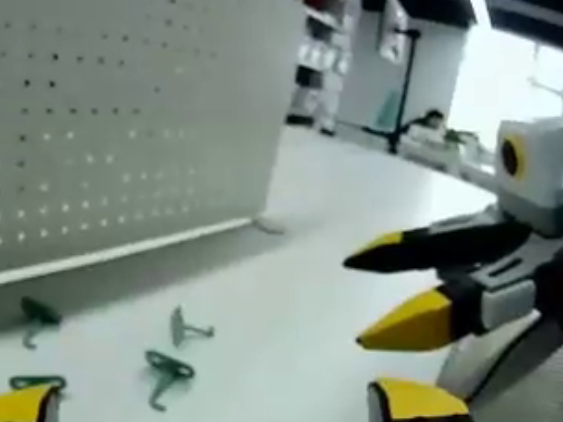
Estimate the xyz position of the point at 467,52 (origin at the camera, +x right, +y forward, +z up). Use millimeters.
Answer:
(2674, 4735, 2123)

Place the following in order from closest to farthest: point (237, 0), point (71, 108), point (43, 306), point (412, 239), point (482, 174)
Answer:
point (412, 239)
point (43, 306)
point (71, 108)
point (237, 0)
point (482, 174)

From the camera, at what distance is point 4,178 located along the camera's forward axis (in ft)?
0.970

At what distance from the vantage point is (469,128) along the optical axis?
4.828 metres

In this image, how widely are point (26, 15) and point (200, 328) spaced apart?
0.335m

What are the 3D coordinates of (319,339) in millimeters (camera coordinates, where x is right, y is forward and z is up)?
(43, 399, -134)

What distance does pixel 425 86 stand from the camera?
16.496ft

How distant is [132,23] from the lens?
0.347m

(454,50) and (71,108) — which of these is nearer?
(71,108)

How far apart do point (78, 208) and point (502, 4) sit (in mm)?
5346

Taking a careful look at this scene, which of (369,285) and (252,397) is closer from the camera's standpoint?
(252,397)

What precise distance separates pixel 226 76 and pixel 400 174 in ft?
3.808

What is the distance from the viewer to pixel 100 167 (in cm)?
38.5

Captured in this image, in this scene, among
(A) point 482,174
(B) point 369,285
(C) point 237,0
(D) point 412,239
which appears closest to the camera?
(D) point 412,239

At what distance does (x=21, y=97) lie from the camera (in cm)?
28.2

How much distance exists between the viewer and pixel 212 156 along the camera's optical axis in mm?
525

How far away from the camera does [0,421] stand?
0.069m

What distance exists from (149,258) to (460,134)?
3.773 metres

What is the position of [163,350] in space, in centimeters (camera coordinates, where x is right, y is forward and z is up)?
(-10.0, 32.2, -12.5)

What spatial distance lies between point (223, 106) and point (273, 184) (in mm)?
432

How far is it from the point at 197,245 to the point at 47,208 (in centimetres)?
22.6

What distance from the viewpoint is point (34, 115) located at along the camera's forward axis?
300 millimetres

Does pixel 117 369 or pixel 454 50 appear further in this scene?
pixel 454 50
